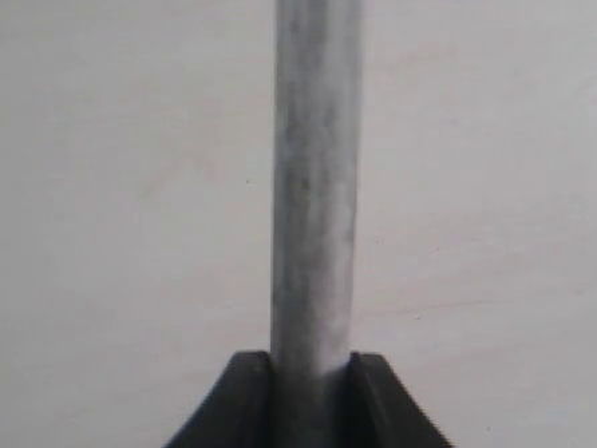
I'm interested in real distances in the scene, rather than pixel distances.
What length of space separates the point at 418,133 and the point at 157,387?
12.8 centimetres

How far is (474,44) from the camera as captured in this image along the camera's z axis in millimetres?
227

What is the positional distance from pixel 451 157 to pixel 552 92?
4.2 centimetres

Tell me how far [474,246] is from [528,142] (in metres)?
0.042

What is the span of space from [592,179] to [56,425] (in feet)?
0.688

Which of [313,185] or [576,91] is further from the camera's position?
[576,91]

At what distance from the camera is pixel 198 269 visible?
0.228 meters

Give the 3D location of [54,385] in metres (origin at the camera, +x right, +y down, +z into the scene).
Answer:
(-0.084, 0.056, 0.229)

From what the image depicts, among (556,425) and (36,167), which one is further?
(556,425)

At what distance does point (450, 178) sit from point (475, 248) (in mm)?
28

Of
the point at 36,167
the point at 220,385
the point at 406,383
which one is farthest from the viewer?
the point at 406,383

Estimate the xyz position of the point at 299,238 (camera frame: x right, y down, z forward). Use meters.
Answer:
(0.000, 0.002, 0.109)

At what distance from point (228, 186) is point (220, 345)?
57 millimetres

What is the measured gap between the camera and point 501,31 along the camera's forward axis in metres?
0.227

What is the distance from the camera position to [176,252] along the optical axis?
22.6 cm

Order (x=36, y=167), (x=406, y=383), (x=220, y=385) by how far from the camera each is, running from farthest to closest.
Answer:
1. (x=406, y=383)
2. (x=36, y=167)
3. (x=220, y=385)

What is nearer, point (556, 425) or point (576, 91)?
point (576, 91)

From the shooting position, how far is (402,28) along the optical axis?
8.77 inches

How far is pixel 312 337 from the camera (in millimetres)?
111

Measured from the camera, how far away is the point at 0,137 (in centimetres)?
21.4

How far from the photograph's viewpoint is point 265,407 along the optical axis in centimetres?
9.9

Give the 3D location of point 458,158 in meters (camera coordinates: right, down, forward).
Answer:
(0.057, -0.023, 0.232)

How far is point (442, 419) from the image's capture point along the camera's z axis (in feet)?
0.818
